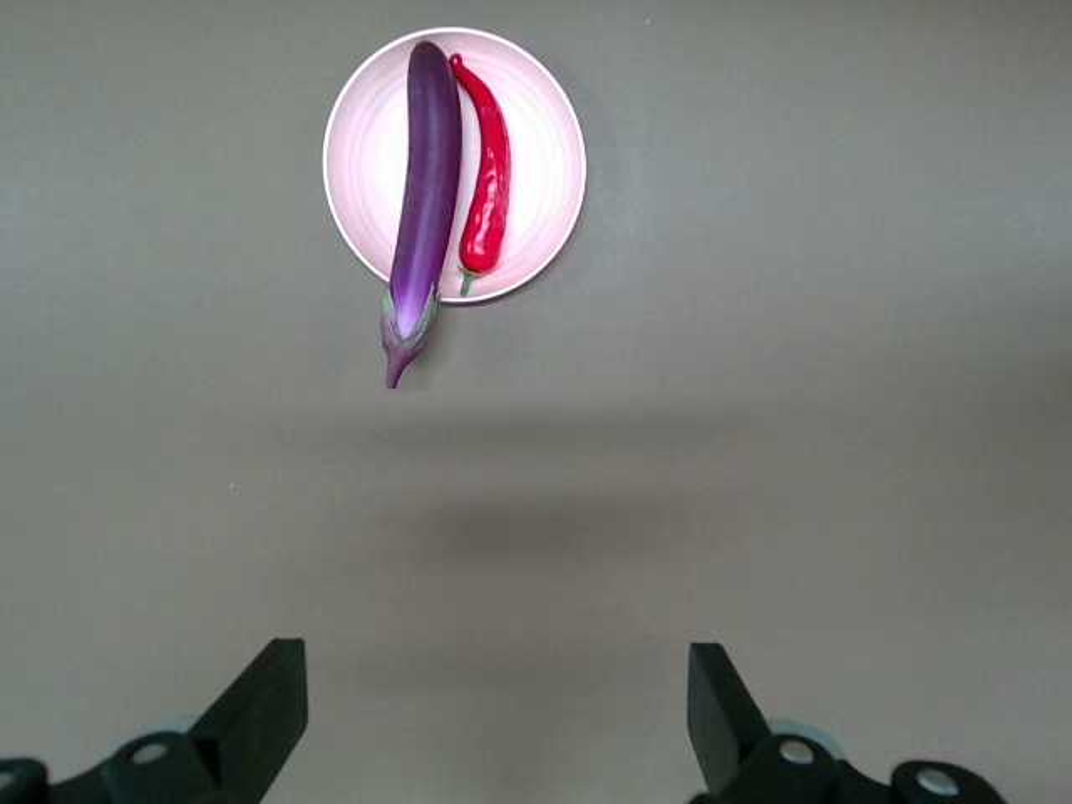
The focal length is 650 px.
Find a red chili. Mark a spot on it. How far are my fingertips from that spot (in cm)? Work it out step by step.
Where the fingertips would meet: at (500, 654), depth ≈ 16.4 cm
Red chili: at (486, 225), depth ≈ 49.5 cm
Ahead = object depth − fingertip depth = 49.5 − 16.4 = 33.1 cm
Right of the fingertips ≈ -3.1 cm
Down from the fingertips ≈ -20.3 cm
Total distance = √(ahead² + right² + down²) = √(33.1² + (-3.1)² + (-20.3)²) = 39.0 cm
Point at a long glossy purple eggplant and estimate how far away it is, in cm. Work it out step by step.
Position in the image: (411, 302)
Opposite edges: (408, 364), (441, 51)
Span in the image = √((441 − 408)² + (364 − 51)²) = 315 px
Real span ≈ 22.7 cm
Depth = focal length × real span / span in the image = 650 × 22.7 / 315 = 46.8 cm
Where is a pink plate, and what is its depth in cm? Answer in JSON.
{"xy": [365, 134], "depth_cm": 49.5}
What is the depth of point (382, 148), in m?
0.500
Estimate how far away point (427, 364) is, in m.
0.535
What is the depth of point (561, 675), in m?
0.583
